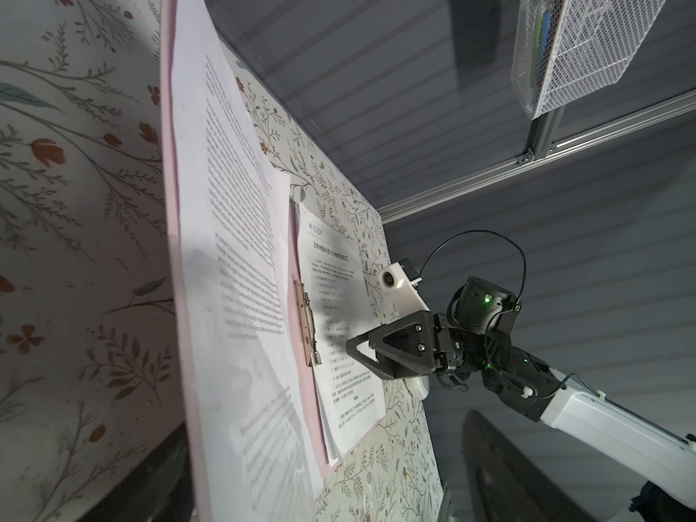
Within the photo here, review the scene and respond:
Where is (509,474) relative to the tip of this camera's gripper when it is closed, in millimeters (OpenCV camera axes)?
(44, -3, -22)

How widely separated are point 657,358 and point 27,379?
1.008 m

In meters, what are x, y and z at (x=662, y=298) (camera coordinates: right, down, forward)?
(0.706, 0.078, 0.696)

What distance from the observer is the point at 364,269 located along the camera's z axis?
0.629m

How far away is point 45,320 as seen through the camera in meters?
0.136

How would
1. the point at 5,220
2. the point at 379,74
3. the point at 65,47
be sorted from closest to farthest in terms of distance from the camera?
1. the point at 5,220
2. the point at 65,47
3. the point at 379,74

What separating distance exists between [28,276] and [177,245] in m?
0.117

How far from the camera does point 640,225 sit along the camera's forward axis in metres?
0.734

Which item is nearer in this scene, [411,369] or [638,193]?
[411,369]

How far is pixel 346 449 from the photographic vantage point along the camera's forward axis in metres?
0.364

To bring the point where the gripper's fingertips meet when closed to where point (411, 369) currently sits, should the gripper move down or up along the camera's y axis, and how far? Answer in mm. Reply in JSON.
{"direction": "down", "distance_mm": 76}

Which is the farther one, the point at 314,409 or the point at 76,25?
the point at 314,409

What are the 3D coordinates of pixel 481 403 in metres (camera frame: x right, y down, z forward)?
(0.348, 0.350, 0.791)

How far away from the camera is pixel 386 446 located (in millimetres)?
489

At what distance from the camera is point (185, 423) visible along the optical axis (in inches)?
3.01

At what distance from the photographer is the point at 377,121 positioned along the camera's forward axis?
0.603 meters

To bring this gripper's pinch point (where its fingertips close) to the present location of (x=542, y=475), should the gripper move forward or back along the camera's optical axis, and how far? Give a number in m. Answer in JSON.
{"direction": "back", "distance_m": 0.024}

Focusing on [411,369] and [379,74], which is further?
[379,74]

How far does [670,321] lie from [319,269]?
80.4cm

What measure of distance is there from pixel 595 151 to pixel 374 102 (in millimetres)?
638

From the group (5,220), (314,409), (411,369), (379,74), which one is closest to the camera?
(5,220)

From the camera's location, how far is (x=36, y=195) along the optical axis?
0.477 feet

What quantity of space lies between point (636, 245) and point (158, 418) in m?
0.981

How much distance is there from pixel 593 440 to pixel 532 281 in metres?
0.507

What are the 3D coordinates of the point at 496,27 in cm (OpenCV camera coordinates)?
(23.0, -34.0, 46.7)

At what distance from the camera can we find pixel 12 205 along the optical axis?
13.6 cm

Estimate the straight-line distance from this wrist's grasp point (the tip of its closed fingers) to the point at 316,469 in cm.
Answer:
25.5
